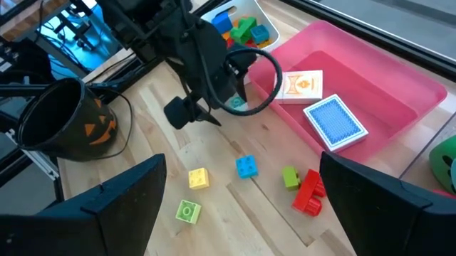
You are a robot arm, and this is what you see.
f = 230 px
Input: Printing this photo line by line beginning at the top, would the blue block @ x=246, y=166 start printing later than the small green block @ x=187, y=214? Return JSON.
Output: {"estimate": "no"}
Input: Say someone nudges the red block @ x=306, y=203 straight away from the middle of the picture. Would it slide right or left? Return JSON.
Output: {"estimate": "right"}
Input: If columns are counted from the image's left edge, is the red block @ x=306, y=203's column number minus the small green block @ x=187, y=214's negative or positive? Return JSON.
Output: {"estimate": "positive"}
